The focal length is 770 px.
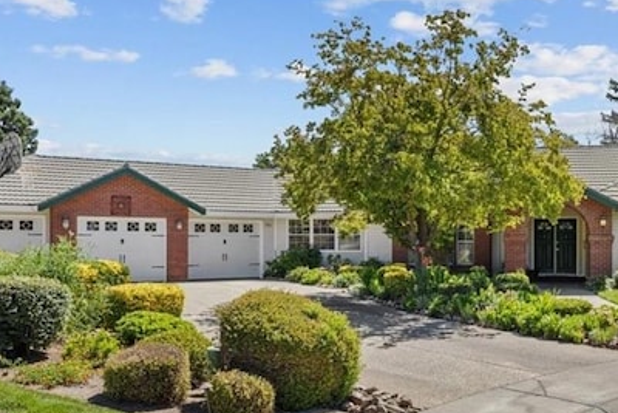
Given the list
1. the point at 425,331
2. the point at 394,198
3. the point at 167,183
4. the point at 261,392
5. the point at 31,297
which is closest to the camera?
the point at 261,392

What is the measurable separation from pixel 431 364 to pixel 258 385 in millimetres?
4574

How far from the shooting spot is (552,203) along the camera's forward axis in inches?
721

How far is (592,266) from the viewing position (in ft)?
80.8

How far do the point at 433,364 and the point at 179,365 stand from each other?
4677 mm

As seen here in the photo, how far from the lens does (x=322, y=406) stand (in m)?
8.80

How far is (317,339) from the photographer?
8.71 m

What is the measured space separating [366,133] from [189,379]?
9594 millimetres

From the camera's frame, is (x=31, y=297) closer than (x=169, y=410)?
No

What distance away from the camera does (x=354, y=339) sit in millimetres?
9284

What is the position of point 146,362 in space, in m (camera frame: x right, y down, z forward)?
(-1.73, 1.66, 8.35)

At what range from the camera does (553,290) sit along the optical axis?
22443 millimetres

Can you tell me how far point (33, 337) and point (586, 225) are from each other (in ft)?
64.3

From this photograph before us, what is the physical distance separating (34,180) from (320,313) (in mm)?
21100

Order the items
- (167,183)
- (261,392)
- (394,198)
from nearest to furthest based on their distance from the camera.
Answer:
(261,392) < (394,198) < (167,183)

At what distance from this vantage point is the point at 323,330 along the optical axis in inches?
350

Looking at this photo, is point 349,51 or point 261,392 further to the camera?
point 349,51

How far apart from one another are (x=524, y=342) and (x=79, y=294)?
7.71 metres

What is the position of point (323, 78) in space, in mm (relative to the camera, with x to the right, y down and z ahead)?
(364, -3108, 18669)

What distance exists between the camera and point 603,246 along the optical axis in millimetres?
24562

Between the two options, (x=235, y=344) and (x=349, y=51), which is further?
(x=349, y=51)

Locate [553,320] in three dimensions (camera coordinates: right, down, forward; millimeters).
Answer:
(4585, 2144, 14082)

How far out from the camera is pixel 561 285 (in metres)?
24.2
